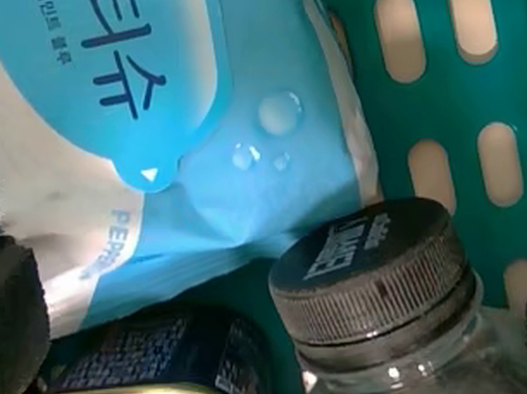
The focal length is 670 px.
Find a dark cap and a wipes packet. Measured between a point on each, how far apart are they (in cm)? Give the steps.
Dark cap: pixel (379, 279), depth ≈ 12.3 cm
Wipes packet: pixel (57, 24), depth ≈ 12.2 cm
Gap across the image ≈ 7.5 cm
Depth gap = 12.3 - 12.2 = 0.1 cm
Total distance = sqrt(gap across the image^2 + depth gap^2) = sqrt(7.5^2 + 0.1^2) = 7.5 cm
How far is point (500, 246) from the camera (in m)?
0.179
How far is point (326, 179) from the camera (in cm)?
13.6
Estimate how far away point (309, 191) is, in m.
0.136
